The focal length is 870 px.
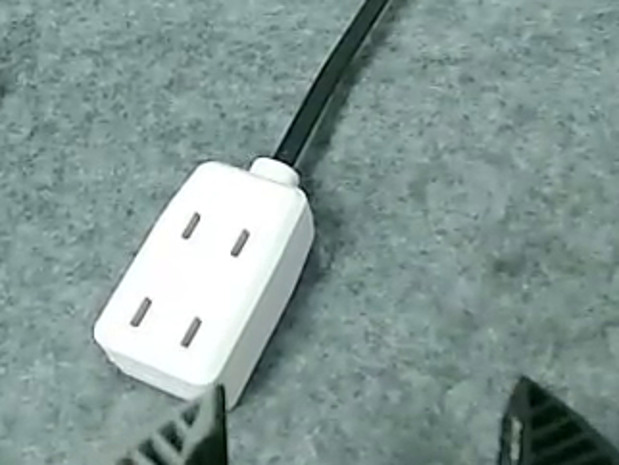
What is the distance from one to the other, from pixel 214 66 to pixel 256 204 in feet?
0.189

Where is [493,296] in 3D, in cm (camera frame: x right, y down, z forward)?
(4.0, 1.4, 18.8)

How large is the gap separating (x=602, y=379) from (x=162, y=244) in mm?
95

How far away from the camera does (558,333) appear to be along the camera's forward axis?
183mm

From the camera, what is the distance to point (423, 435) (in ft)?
0.584

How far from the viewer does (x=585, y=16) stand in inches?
8.39

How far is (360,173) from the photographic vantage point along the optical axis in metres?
0.200

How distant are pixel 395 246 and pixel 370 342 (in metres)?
0.023

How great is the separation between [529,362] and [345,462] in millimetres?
44

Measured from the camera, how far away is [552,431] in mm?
114

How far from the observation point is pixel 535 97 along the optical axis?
20.5 cm

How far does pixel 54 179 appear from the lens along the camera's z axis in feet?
0.698

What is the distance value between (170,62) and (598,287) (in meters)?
0.119

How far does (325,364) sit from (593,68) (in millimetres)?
95

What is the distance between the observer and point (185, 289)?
174mm

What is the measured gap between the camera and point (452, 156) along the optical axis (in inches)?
7.89

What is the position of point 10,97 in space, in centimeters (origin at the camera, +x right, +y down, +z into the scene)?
(-7.7, -3.5, 22.5)

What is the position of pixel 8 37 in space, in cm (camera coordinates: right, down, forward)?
(-8.1, -5.2, 23.5)
